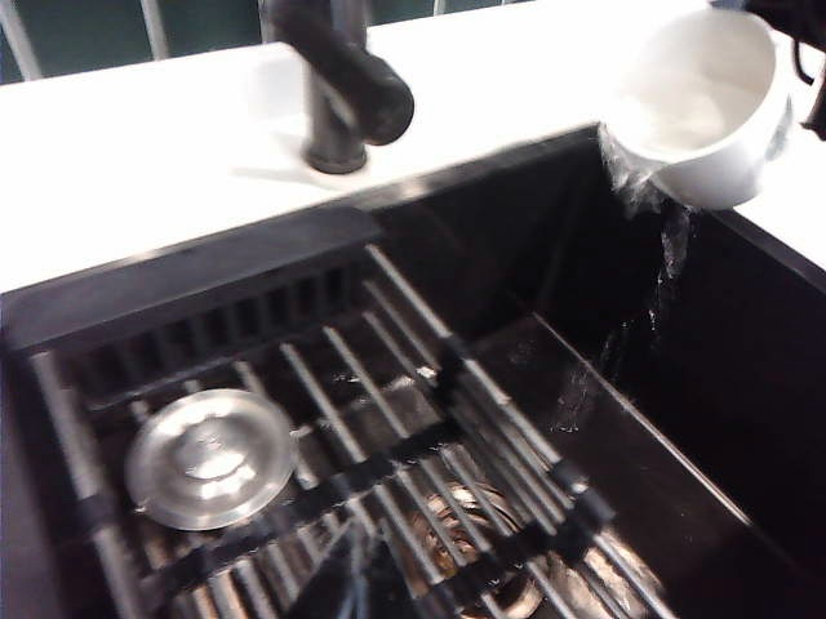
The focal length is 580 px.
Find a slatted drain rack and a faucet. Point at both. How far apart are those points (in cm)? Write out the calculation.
Slatted drain rack: pixel (411, 435), depth ≈ 36.2 cm
Faucet: pixel (359, 103), depth ≈ 33.1 cm
Difference in the image plane ≈ 19.6 cm
Depth difference = 36.2 − 33.1 = 3.1 cm
Straight-line distance = √(difference in the image plane² + depth difference²) = √(19.6² + 3.1²) = 19.8 cm
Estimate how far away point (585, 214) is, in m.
0.531
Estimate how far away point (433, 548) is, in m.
0.322
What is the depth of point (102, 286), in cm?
31.8
